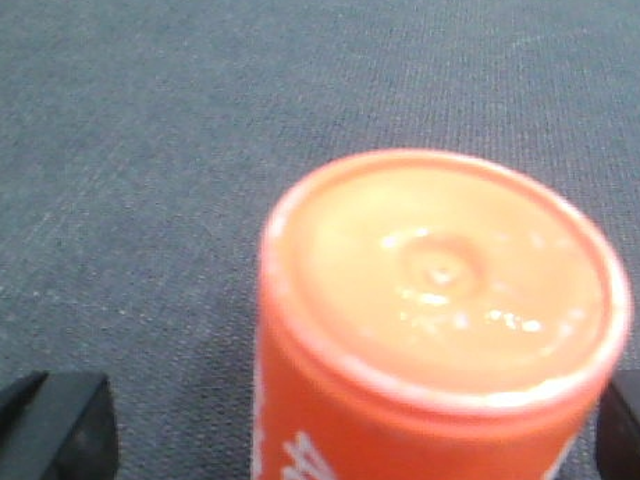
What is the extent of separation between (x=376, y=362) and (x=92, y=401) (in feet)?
0.147

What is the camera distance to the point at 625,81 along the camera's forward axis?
269 millimetres

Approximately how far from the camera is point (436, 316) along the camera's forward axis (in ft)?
0.257

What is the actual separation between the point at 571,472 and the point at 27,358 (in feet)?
0.377

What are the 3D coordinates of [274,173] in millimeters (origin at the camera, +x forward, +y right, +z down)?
(204, -14, -20)

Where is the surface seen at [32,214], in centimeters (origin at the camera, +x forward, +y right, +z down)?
(18.1, -7.4, -0.7)

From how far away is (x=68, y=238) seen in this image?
17.7 cm

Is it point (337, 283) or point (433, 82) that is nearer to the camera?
point (337, 283)

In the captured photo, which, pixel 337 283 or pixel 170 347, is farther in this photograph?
pixel 170 347

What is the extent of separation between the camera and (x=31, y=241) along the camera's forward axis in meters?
0.175

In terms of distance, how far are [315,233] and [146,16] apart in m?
0.203

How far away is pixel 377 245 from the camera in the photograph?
8.7 cm

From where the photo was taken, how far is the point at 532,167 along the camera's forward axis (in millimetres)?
219

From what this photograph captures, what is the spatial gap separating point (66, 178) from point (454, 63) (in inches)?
5.93

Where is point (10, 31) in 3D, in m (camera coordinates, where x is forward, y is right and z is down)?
(0.244, -0.108, -0.073)

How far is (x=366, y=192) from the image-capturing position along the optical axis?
0.094 m

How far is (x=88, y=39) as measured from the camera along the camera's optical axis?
24.5 cm

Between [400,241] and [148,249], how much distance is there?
0.341ft

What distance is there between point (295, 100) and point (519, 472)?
174mm

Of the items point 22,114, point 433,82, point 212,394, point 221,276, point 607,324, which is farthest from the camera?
point 433,82

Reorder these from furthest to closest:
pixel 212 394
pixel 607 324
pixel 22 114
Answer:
1. pixel 22 114
2. pixel 212 394
3. pixel 607 324

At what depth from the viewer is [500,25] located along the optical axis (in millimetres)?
293

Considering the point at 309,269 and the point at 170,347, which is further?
the point at 170,347
